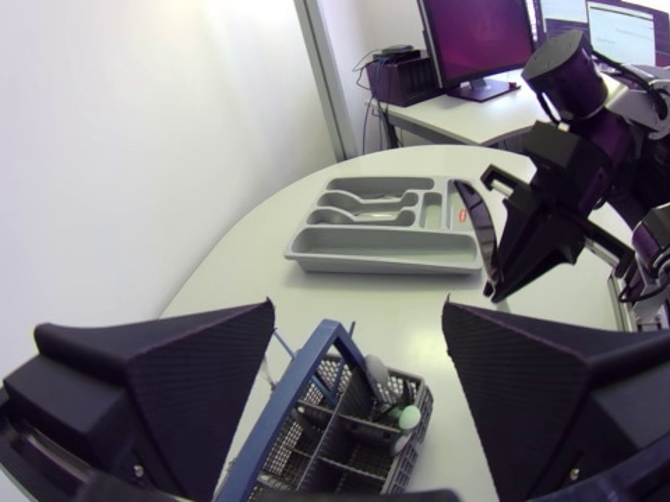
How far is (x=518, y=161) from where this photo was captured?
0.73m

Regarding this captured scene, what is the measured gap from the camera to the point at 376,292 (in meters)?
0.54

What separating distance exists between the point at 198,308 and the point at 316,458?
46.9 centimetres

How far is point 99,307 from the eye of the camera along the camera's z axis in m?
0.52

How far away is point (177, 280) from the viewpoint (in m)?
0.71

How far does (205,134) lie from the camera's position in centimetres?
74.6

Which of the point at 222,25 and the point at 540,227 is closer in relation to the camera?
the point at 540,227

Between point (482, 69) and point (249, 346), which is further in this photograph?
point (482, 69)

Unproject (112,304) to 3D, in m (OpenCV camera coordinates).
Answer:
(-0.473, 0.122, 0.546)

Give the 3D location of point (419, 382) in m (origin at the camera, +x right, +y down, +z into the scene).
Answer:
(0.081, 0.132, 0.287)

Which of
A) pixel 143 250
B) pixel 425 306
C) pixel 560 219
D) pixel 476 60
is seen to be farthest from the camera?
pixel 476 60

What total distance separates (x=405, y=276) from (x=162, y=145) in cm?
60.7

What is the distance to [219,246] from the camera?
0.79 meters

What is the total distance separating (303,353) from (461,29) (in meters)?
1.27

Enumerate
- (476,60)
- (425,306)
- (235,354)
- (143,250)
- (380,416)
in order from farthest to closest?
(476,60), (143,250), (425,306), (380,416), (235,354)

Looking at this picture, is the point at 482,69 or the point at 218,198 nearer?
the point at 218,198

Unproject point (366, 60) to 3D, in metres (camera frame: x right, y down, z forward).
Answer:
(0.139, -0.907, 1.310)

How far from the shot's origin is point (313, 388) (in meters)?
0.37

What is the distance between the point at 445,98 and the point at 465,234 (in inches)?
38.77

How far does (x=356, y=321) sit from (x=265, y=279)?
0.756 ft

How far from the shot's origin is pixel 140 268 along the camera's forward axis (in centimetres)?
61.3

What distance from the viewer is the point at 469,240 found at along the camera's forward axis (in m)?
0.53

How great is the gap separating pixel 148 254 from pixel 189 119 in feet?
1.14
